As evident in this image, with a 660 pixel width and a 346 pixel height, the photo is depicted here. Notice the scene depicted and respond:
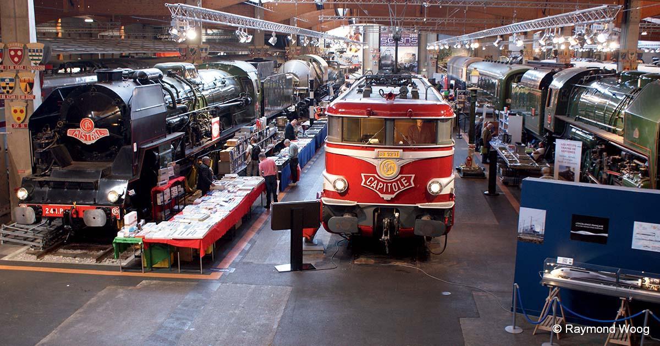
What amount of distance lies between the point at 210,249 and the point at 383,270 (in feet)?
10.4

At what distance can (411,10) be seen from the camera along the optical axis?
38.7 m

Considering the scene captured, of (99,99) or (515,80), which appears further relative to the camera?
(515,80)

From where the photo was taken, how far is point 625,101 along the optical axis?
519 inches

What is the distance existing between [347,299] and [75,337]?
12.8 ft

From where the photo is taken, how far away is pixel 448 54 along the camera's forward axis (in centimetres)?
6694

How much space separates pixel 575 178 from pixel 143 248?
9.08 metres

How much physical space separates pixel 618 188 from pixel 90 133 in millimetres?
9401

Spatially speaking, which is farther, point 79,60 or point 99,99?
point 79,60

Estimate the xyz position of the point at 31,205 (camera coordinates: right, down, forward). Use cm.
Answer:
(-569, 61, 1077)

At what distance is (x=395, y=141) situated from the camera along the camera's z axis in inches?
399

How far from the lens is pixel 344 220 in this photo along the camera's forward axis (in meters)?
10.1

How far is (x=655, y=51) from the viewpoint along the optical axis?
3216 cm

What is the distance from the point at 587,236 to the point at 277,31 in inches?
688

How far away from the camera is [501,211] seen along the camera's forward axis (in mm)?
14039

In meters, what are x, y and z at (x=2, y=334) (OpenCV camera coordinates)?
(-4.42, 2.17, 7.62)

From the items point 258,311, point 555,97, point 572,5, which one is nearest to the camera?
point 258,311

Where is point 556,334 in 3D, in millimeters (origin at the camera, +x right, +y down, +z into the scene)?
(3031, 2156, 7547)

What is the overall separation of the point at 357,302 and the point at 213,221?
10.8ft

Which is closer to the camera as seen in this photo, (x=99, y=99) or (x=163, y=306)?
(x=163, y=306)

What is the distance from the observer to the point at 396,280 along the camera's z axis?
9.59 metres

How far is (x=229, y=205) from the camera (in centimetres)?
1148

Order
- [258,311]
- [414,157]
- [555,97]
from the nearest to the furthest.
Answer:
[258,311] → [414,157] → [555,97]
